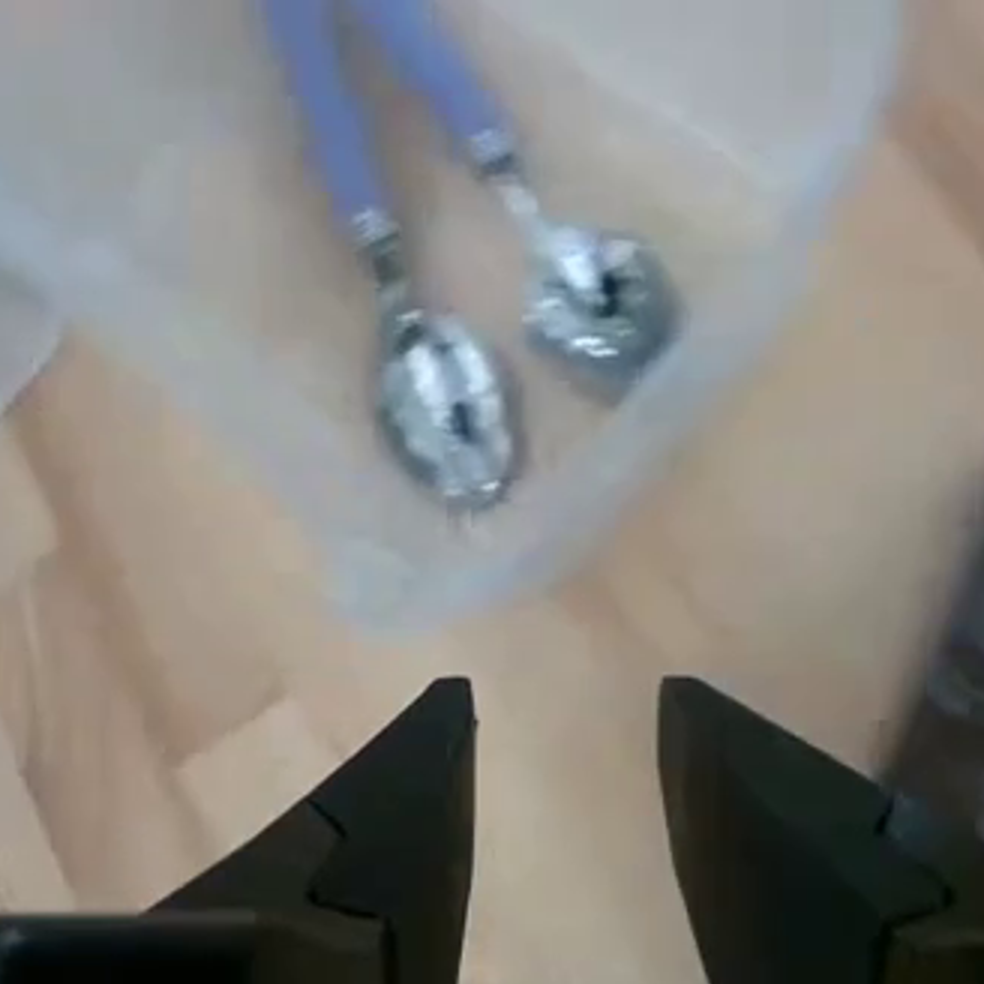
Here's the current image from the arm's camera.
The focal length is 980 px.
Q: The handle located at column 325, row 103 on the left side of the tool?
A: yep
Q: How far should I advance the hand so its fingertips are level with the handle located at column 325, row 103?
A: 20.9 centimetres
